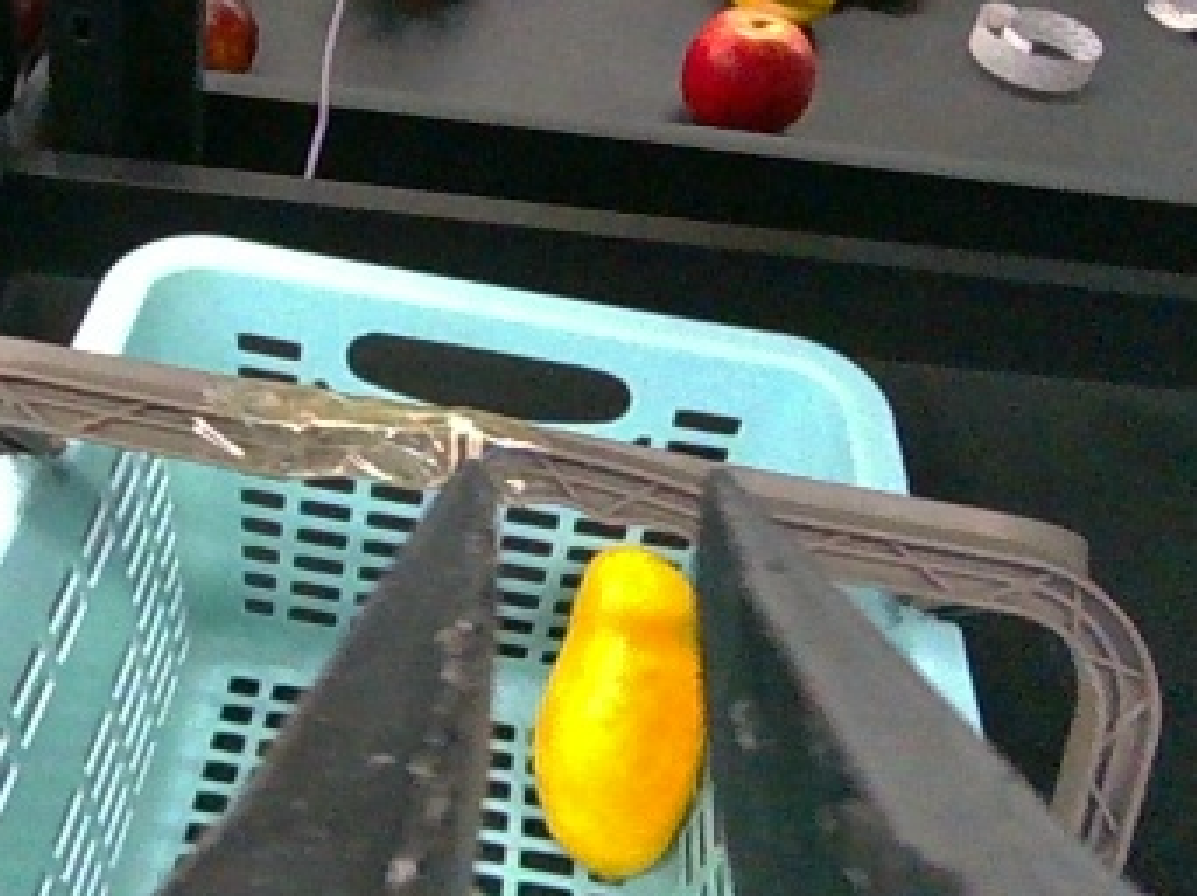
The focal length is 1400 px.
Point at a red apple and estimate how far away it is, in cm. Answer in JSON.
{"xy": [747, 68], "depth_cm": 100.1}
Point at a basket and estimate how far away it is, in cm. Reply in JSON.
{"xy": [134, 610], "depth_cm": 50.9}
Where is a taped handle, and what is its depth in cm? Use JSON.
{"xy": [918, 547], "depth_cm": 29.1}
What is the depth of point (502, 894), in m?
0.534
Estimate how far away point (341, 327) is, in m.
0.509
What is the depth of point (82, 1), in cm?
73.5
